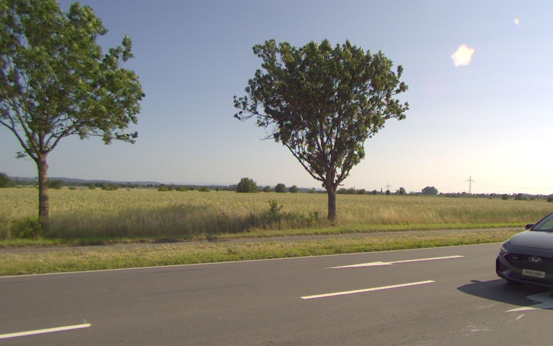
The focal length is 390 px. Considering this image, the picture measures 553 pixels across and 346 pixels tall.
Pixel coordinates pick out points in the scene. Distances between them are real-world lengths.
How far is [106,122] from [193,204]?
664 centimetres

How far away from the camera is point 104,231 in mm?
16446

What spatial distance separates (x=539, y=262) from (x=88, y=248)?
11373 mm

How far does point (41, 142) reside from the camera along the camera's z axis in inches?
615

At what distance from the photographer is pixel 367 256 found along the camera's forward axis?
33.4 feet

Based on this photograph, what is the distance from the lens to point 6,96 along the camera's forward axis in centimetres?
1512

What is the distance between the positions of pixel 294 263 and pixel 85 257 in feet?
16.9

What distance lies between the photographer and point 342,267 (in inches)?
332

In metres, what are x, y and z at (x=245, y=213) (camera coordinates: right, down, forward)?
(-1.65, 2.08, 21.17)

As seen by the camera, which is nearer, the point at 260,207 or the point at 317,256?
the point at 317,256

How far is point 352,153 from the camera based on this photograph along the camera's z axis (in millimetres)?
23061

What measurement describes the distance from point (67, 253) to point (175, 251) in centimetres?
268

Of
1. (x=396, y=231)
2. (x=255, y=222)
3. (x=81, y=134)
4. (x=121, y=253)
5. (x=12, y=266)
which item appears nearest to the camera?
(x=12, y=266)

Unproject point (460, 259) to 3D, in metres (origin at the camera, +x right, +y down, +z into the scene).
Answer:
(4.75, 2.13, 9.99)

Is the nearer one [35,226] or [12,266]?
[12,266]

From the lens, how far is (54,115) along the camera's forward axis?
15154 mm

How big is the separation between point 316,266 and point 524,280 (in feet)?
12.9

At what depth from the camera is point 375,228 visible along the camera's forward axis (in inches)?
841

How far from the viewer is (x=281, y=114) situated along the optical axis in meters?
21.2

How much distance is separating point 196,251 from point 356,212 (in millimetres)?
17927

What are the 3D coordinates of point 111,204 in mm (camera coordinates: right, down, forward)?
(-9123, 1695, 21877)

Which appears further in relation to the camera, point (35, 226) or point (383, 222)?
point (383, 222)

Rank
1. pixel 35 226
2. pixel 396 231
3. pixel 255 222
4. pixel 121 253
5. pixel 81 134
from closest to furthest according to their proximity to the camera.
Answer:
pixel 121 253 < pixel 81 134 < pixel 35 226 < pixel 396 231 < pixel 255 222
